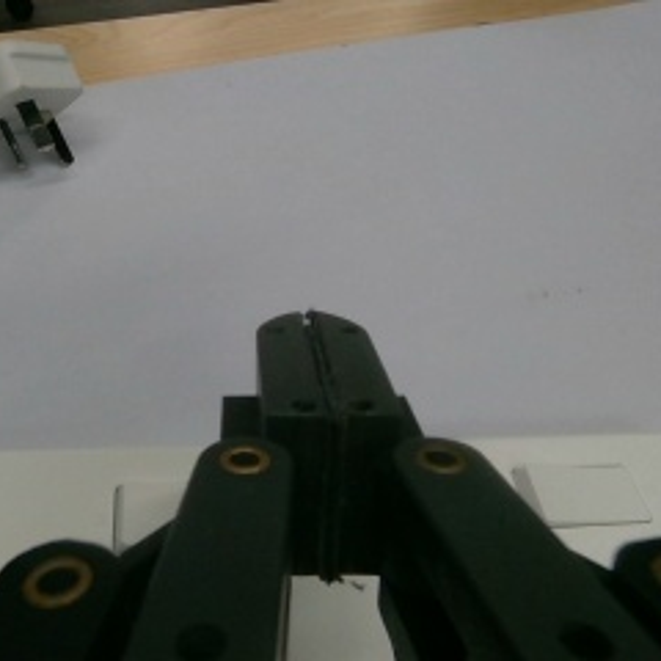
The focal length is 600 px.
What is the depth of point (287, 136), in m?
0.252
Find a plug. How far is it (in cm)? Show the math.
Pixel: (28, 72)
Endpoints: (13, 154), (27, 42)
Size in the image = sqrt((27 - 13)**2 + (154 - 42)**2) = 113 px
Physical size ~ 3.7 cm
Depth = focal length * physical size / size in the image = 600 * 3.7 / 113 = 19.6 cm
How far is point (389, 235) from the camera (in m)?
0.220
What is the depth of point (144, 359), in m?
0.173
